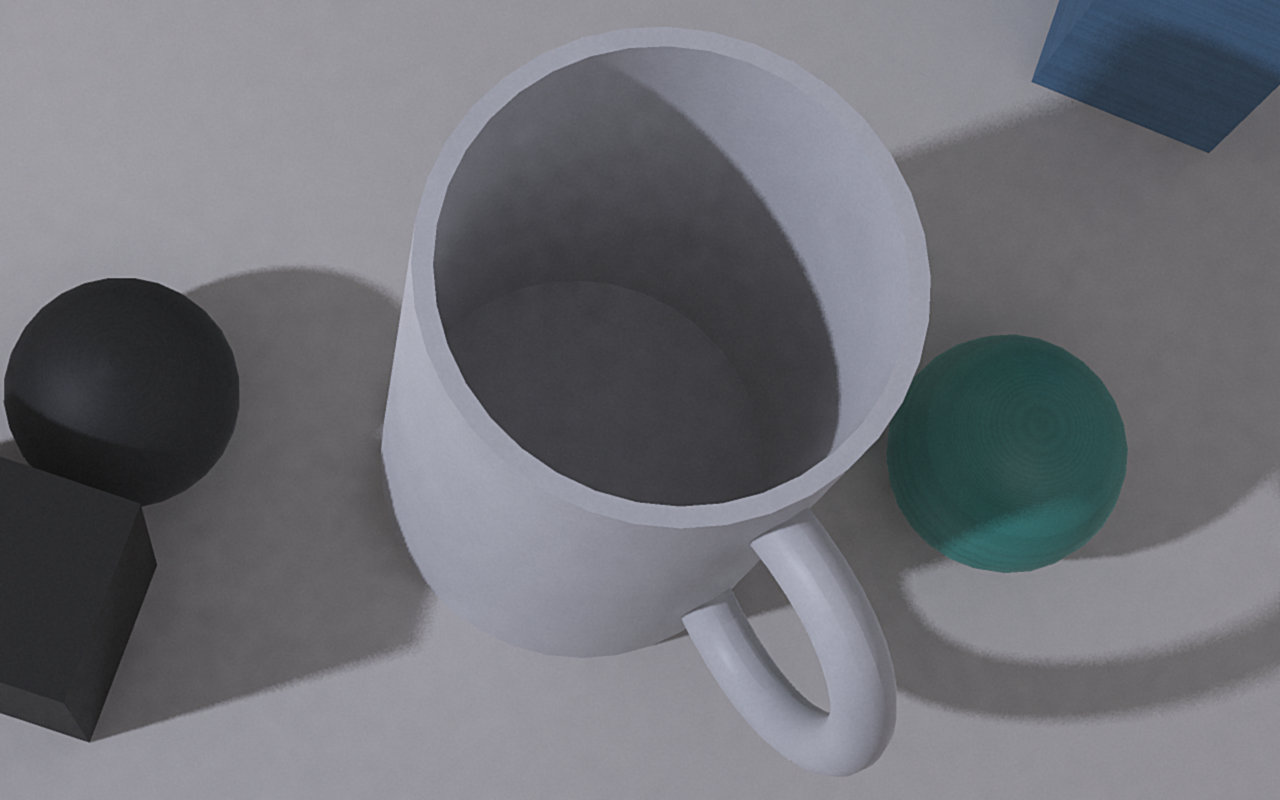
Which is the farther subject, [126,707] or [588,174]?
[126,707]

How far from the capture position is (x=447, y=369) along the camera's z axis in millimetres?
329

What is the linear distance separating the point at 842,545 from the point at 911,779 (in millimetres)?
45

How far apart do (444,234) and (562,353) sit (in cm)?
8.6

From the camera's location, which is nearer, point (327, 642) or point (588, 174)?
point (588, 174)

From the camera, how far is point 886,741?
0.362 meters

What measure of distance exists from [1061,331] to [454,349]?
117mm

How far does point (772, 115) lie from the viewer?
0.359m

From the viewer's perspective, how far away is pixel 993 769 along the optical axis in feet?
1.454

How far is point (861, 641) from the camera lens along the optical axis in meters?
0.345

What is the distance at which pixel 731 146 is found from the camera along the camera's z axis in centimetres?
37.6

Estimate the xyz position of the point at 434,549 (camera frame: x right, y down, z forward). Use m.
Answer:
(-0.035, 0.025, 0.408)

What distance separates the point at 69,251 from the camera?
0.444m

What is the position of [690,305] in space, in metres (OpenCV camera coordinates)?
(0.009, -0.017, 0.446)

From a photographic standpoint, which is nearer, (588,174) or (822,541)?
(822,541)

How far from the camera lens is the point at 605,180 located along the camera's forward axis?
1.308 ft
